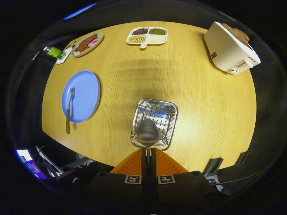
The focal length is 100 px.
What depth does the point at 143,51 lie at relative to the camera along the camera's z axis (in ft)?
0.960

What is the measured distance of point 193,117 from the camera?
250 millimetres

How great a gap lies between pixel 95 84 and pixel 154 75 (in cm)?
19.7

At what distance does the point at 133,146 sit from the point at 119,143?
4.5 cm

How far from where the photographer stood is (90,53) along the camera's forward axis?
13.56 inches

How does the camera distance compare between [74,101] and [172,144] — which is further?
[74,101]

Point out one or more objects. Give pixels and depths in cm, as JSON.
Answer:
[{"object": "holder", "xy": [165, 110], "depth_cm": 25.7}, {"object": "plate", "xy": [87, 90], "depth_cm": 30.8}]

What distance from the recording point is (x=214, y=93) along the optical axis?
24.1 cm

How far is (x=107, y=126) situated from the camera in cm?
29.7

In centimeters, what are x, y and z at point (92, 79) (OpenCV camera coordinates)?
(-18.2, -11.7, 30.2)

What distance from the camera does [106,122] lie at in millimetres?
298

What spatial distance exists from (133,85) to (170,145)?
232 millimetres

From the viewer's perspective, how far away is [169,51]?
0.904 ft

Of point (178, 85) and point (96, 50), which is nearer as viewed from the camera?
point (178, 85)

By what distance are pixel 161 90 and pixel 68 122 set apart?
1.134 feet

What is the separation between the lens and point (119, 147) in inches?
11.26

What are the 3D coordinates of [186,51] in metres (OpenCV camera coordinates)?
(0.145, -0.227, 0.265)

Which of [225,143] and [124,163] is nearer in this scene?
[124,163]
